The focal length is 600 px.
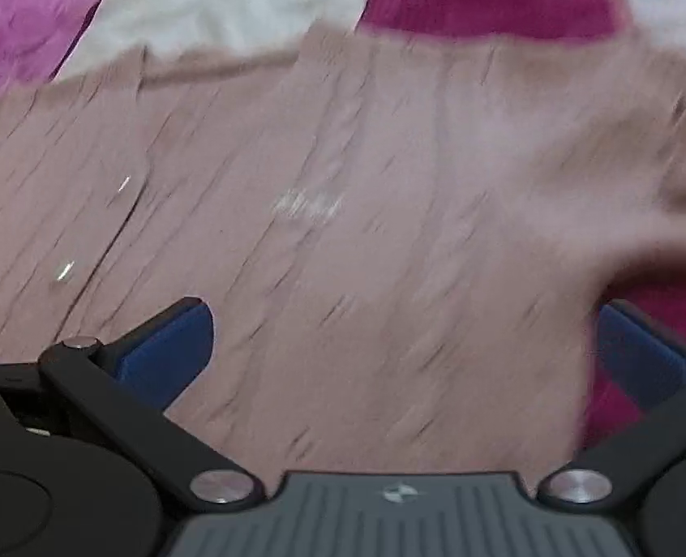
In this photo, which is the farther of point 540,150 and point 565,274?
point 540,150

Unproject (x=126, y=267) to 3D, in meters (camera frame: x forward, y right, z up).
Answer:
(0.271, -0.101, 0.002)

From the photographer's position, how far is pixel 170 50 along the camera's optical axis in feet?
1.457

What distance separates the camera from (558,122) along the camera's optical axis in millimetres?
262

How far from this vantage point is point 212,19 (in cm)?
46.1

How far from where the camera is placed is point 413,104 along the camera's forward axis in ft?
1.042

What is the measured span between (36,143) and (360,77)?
0.236 meters

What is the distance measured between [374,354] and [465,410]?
0.039m

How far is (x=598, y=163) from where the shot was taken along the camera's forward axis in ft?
0.794

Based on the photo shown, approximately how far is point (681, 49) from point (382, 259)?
0.210 meters

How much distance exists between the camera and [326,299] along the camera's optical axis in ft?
0.752

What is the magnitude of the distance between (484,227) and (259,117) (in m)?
0.170

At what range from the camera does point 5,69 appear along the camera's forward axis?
513 millimetres

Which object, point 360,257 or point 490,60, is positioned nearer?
point 360,257

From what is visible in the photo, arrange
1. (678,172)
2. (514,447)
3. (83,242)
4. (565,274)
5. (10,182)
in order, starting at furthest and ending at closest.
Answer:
(10,182)
(83,242)
(678,172)
(565,274)
(514,447)

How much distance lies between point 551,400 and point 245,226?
0.160 meters

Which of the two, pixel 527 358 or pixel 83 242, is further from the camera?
pixel 83 242

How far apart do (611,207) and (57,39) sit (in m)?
0.529

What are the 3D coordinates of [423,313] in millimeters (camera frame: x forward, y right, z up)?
(213, 28, -13)

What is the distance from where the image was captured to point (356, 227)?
0.254 metres

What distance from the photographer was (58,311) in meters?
0.259

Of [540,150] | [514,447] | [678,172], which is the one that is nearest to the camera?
[514,447]

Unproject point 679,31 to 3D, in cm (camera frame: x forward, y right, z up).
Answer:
(29.7, 20.0, 14.0)
